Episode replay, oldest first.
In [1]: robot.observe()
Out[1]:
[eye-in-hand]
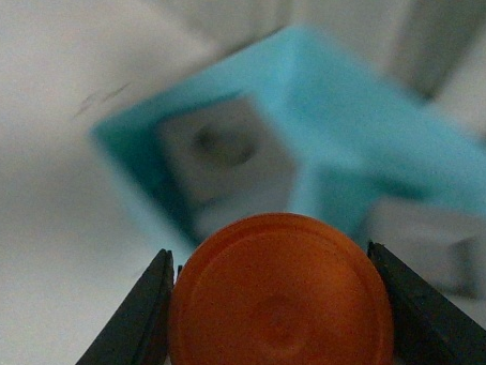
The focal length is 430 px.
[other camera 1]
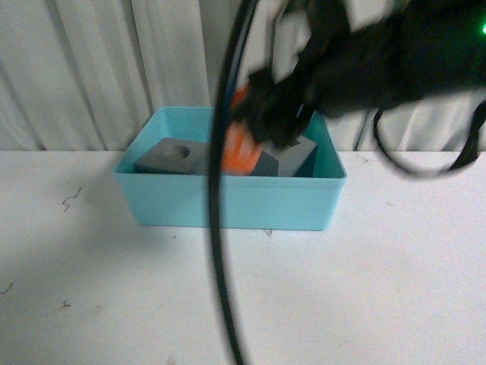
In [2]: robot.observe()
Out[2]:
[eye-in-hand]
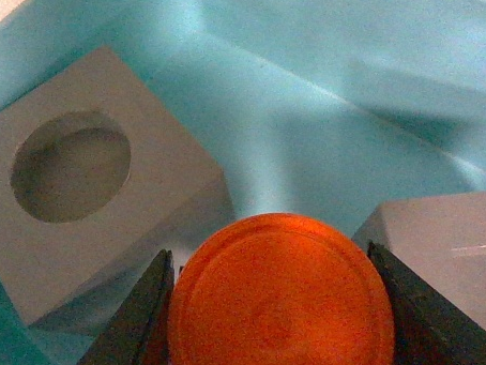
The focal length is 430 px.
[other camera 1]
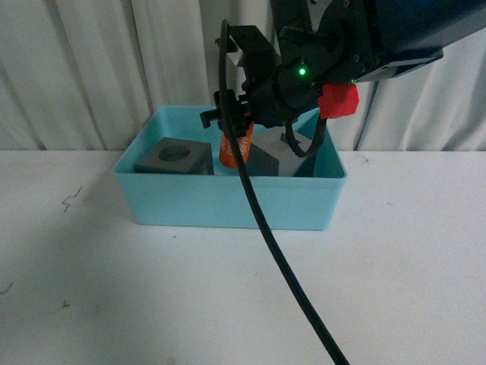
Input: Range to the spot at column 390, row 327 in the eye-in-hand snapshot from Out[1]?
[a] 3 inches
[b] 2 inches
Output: a
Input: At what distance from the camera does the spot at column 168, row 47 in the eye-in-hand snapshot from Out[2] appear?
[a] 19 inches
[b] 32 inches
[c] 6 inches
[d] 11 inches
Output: d
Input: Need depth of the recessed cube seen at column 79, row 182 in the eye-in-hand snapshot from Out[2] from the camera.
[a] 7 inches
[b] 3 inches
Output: a
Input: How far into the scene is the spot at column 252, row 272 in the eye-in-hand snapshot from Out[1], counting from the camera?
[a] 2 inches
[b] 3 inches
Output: b
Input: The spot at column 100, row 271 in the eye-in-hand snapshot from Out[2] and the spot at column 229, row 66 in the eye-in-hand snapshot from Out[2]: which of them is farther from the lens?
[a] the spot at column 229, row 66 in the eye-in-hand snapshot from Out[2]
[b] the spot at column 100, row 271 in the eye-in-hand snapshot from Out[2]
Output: a
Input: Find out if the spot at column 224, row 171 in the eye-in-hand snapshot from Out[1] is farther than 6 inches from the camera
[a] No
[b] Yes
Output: b
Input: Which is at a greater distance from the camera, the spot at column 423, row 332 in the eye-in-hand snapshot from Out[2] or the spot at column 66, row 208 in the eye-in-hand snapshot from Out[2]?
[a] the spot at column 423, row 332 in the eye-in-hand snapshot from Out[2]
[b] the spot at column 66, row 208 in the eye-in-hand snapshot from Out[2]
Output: b
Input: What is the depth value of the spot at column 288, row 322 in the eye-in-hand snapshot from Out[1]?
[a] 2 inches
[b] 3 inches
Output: b
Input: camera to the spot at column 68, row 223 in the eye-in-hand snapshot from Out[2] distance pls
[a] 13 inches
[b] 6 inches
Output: b
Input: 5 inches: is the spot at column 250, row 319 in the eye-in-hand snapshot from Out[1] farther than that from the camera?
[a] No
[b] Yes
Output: a
